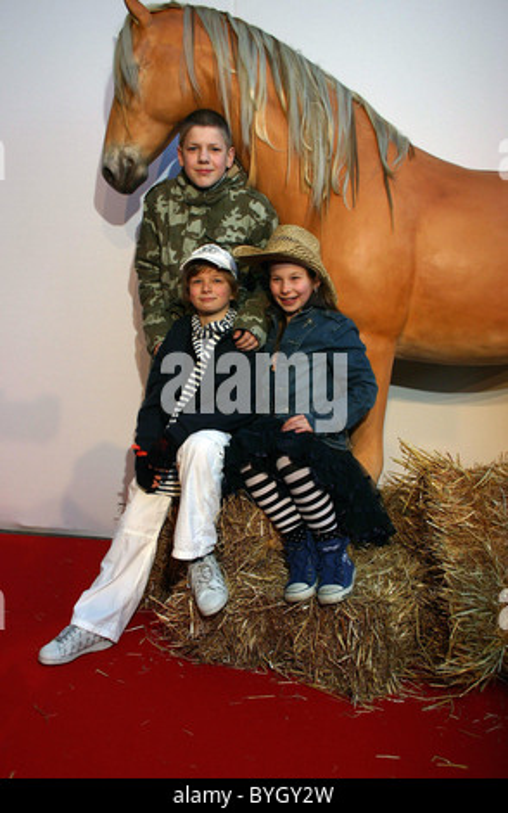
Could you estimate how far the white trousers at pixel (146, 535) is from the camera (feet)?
Maybe 9.9 ft.

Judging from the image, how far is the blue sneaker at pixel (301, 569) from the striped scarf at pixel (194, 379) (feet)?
Approximately 2.3 ft.

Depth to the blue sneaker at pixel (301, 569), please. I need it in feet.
Roughly 9.0 ft from the viewpoint.

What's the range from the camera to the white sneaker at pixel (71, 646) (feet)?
Its depth is about 9.1 ft.

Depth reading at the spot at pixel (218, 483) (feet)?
Estimated at 9.1 ft.

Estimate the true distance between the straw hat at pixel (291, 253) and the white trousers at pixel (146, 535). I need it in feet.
It comes to 3.4 ft.

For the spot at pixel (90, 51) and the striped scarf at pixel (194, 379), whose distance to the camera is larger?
the spot at pixel (90, 51)

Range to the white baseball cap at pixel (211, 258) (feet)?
Estimated at 9.6 ft.

